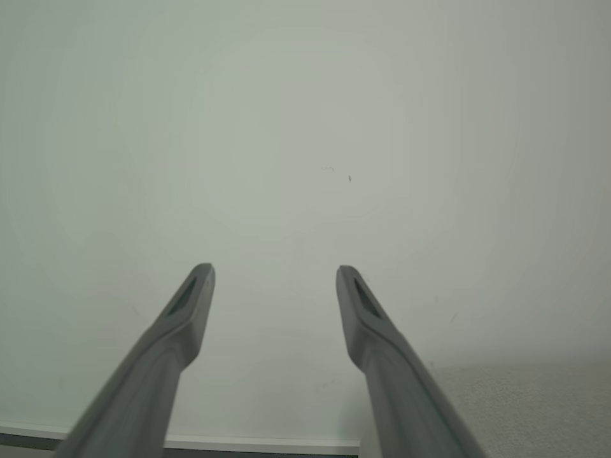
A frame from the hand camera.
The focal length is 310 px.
- the wall @ (280, 128) z-depth: 0.49 metres
- the spot at pixel (451, 47) distance from lens: 0.47 metres
- line length the wall @ (280, 128) to the spot at pixel (262, 127): 0.03 metres
- the spot at pixel (299, 362) distance from lens: 0.57 metres
- camera range to the spot at pixel (528, 439): 0.29 metres
- camera depth of the spot at pixel (90, 26): 0.46 metres
- depth of the spot at pixel (262, 127): 0.49 metres
- distance between the spot at pixel (528, 439) and the spot at pixel (299, 362): 0.37 metres
